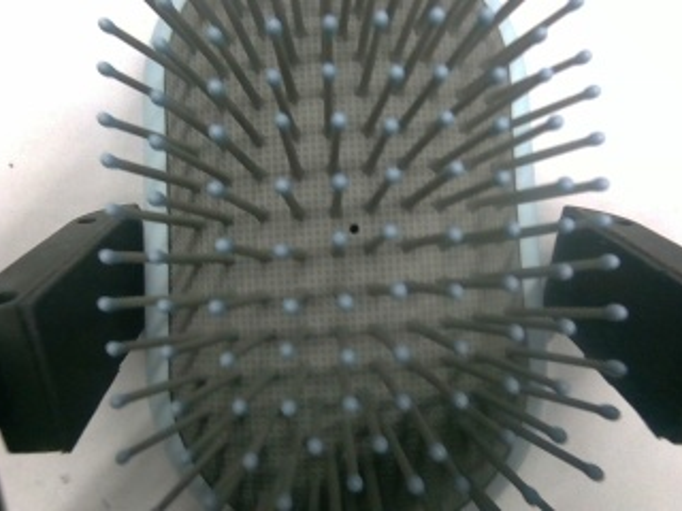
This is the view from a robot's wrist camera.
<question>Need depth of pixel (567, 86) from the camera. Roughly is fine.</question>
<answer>4 inches</answer>
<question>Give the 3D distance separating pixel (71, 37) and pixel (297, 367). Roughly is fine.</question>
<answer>3 inches</answer>
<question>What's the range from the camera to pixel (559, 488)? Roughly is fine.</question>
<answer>4 inches</answer>
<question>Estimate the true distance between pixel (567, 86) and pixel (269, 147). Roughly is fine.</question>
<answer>3 inches</answer>
